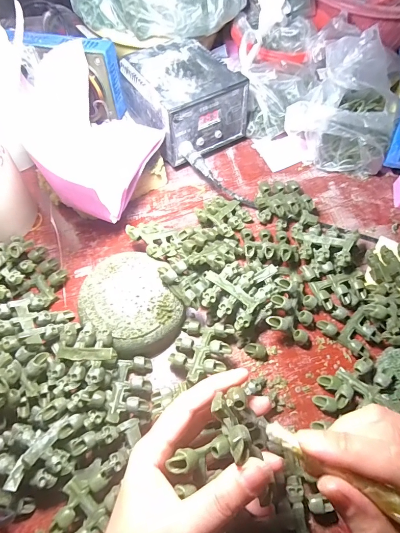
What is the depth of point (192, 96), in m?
0.389
